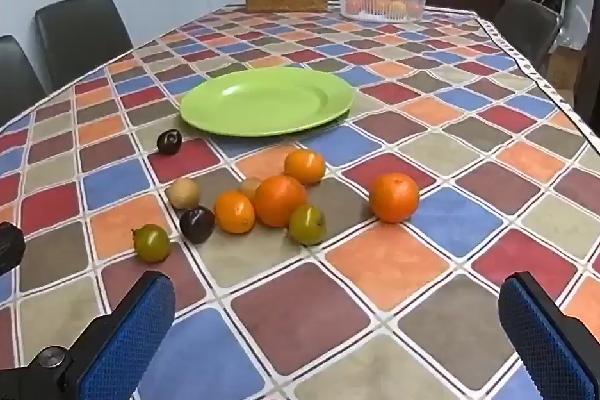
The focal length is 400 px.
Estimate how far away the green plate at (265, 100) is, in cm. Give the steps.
Actual size: about 21.6 cm
Edges: (181, 105), (353, 97)
Size in the image = sqrt((353 - 181)^2 + (105 - 97)^2) = 172 px
Distance from the camera = focal length * actual size / size in the image = 400 * 21.6 / 172 = 50.2 cm
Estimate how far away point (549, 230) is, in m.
0.297
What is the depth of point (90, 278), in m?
0.241
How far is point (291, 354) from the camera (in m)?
0.205
